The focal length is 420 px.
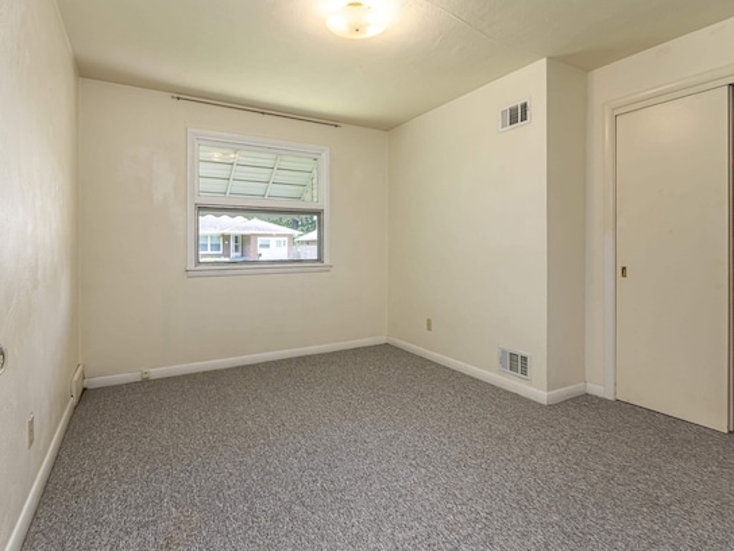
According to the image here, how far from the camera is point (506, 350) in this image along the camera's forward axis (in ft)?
11.0

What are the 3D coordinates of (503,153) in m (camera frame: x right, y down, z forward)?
(1.09, -0.97, 3.32)

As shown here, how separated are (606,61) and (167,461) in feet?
12.6

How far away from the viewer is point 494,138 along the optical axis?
3408 mm

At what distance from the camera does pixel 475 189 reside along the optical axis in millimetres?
3623

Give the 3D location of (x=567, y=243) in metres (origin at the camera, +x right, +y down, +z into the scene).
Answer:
(1.50, -0.24, 3.09)

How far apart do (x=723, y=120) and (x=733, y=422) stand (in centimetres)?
184

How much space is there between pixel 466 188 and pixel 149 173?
275 centimetres

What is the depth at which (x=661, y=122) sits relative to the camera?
2.75m

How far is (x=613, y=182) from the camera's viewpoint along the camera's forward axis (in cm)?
301

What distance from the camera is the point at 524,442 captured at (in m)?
2.41

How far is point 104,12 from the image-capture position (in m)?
2.51

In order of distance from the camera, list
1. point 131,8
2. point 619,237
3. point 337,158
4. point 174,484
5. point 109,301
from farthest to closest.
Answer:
point 337,158 → point 109,301 → point 619,237 → point 131,8 → point 174,484

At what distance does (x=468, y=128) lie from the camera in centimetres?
368

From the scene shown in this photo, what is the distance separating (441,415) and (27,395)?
87.3 inches

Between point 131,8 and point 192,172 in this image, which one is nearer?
point 131,8

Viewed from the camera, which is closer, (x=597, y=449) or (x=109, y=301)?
(x=597, y=449)

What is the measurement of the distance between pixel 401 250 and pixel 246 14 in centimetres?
278

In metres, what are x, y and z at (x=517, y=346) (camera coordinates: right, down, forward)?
(1.18, 0.55, 3.25)

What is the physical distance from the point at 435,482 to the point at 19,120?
238 centimetres

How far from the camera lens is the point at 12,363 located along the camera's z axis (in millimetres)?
1659

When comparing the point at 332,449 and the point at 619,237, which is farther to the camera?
the point at 619,237

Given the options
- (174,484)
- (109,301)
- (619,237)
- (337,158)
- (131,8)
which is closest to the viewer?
(174,484)
